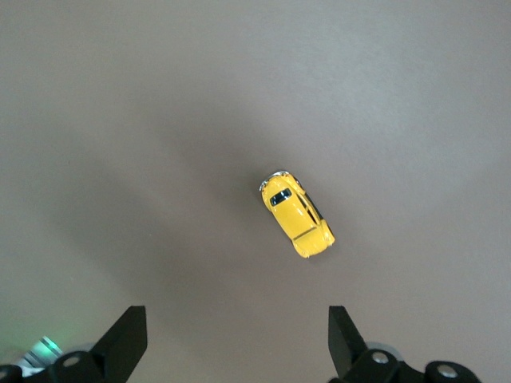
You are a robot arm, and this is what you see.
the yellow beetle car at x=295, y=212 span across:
5 centimeters
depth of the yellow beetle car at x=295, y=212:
34 centimeters
